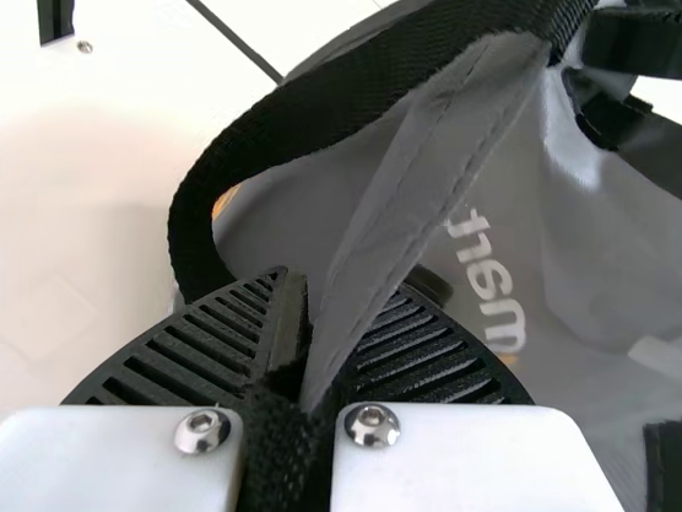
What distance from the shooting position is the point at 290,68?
0.634 meters

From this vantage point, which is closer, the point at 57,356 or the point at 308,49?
the point at 57,356

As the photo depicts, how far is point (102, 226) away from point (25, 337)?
0.372ft

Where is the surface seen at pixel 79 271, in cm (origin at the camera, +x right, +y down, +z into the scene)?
(-22.6, 1.4, 41.5)

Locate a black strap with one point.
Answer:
(325, 112)

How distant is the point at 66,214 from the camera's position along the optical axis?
430mm

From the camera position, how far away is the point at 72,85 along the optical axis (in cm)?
48.4

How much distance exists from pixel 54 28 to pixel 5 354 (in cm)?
32.7

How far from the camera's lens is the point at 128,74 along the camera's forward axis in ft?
1.701

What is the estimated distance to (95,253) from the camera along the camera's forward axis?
16.83 inches

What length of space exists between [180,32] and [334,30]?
24.1 centimetres

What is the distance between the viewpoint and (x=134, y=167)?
47.8 centimetres

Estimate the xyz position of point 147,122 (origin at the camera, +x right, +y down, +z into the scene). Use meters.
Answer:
(-0.205, -0.142, 0.505)

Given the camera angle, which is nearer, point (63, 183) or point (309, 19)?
point (63, 183)

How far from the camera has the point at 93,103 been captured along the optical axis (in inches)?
19.12

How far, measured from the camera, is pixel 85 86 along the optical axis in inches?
19.26

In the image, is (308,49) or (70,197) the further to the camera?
(308,49)

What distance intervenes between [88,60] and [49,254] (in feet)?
0.748
